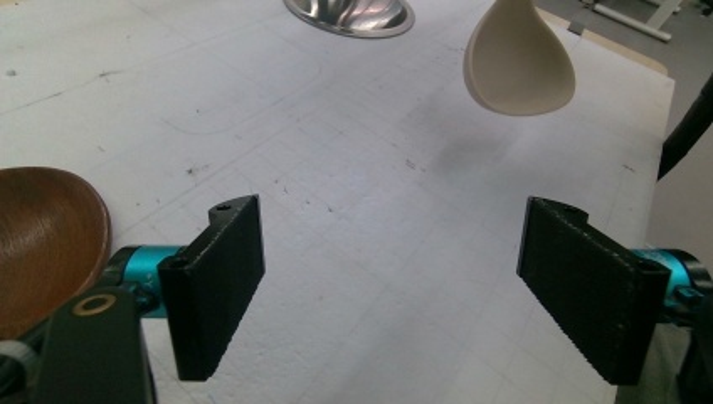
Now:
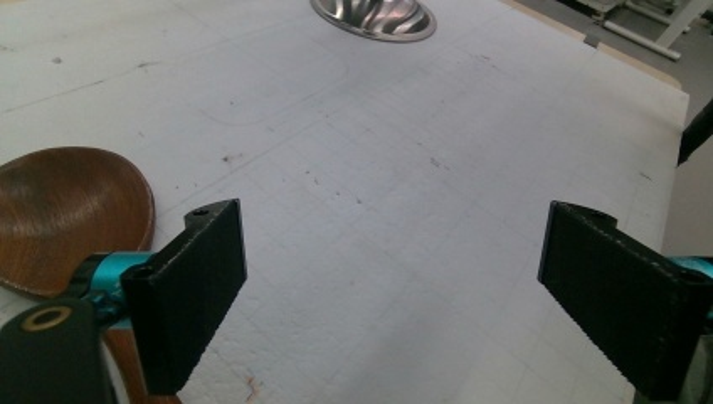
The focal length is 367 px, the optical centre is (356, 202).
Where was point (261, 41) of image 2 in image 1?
[230, 43]
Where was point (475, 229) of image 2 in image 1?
[451, 233]
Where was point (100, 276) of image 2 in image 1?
on the gripper
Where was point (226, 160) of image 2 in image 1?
[190, 173]
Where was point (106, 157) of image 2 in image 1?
[59, 176]
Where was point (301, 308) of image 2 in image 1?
[267, 327]
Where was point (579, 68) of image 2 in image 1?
hidden
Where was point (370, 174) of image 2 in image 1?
[342, 180]
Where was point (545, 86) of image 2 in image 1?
hidden
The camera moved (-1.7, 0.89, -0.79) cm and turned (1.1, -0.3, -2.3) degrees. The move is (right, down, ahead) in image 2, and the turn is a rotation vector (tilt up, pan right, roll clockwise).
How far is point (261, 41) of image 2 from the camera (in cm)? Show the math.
Same point in image 1: (230, 43)
Lens distortion: small
Without the rotation = (230, 43) rotated by (-1.1, 0.3, 2.3) degrees = (239, 47)
Shift in x = 239 - 261 = -22 px
Pixels from centre = 239 - 356 = -117 px
Depth = (focal length * move right - pixels from centre * move ahead) / shift = (367 * (-1.7) - (-117) * (-0.79)) / (-22) = (-623.9 - 92.43) / (-22) = -716.33 / (-22) = 32.6 cm
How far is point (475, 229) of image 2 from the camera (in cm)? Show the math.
Same point in image 1: (451, 233)
Lens distortion: small
Without the rotation = (451, 233) rotated by (-1.1, 0.3, 2.3) degrees = (452, 244)
Shift in x = 452 - 475 = -23 px
Pixels from centre = 452 - 356 = 96 px
Depth = (focal length * move right - pixels from centre * move ahead) / shift = (367 * (-1.7) - 96 * (-0.79)) / (-23) = (-623.9 - (-75.84)) / (-23) = -548.06 / (-23) = 23.8 cm
